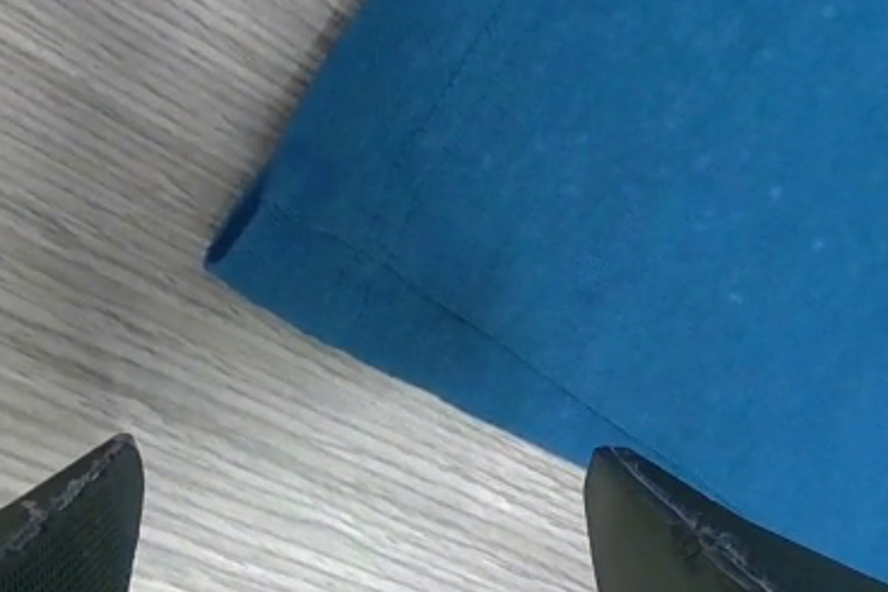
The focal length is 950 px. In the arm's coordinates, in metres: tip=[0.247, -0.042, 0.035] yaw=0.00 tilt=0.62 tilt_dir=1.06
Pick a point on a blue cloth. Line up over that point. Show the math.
Blue cloth: at (723, 148)
Going straight down, the gripper lands at: (327, 411)
Error right in the picture ≈ 0.077 m
Error up in the picture ≈ 0.045 m
Picture right, in the arm's axes = (cos(yaw), sin(yaw)) = (cos(0.00), sin(0.00)) = (1.000, 0.000)
Picture up, in the arm's axes = (-sin(yaw), cos(yaw)) = (0.000, 1.000)
Move = error right × picture right + error up × picture up = 0.077 × (1.000, 0.000) + 0.045 × (0.000, 1.000) = (0.077, 0.045) m
Target = tip + move = (0.247, -0.042) + (0.077, 0.045) = (0.324, 0.003) m
Length of the move = √(0.077² + 0.045²) = 0.089 m
Lined up before moving (within 0.02 m)? 0.089 ≥ 0.02, so no
